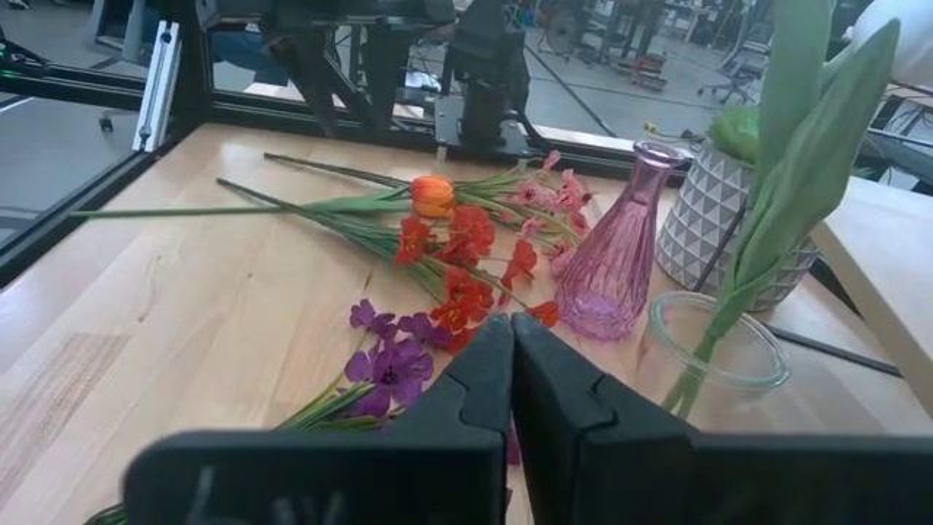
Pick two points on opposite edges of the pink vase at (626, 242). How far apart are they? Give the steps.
Physical size ≈ 14.9 cm
Endpoints: (581, 333), (673, 149)
Size in pixels = √((673 − 581)² + (333 − 149)²) = 206 px
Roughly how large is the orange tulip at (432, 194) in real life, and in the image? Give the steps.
Physical size ≈ 4.0 cm
Endpoints: (432, 177), (432, 218)
Size in pixels = 218 − 177 = 41 px
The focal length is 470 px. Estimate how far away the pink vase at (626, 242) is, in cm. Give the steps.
Depth = focal length × physical size / size in pixels = 470 × 14.9 / 206 = 34.0 cm
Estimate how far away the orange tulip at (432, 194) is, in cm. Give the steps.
Depth = focal length × physical size / size in pixels = 470 × 4.0 / 41 = 45.9 cm
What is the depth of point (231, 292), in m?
0.336
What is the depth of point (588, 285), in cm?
36.8
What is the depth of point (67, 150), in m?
1.979
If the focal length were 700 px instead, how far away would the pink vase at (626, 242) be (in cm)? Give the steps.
Depth = focal length × physical size / size in pixels = 700 × 14.9 / 206 = 50.6 cm
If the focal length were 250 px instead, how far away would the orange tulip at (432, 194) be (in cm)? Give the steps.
Depth = focal length × physical size / size in pixels = 250 × 4.0 / 41 = 24.4 cm
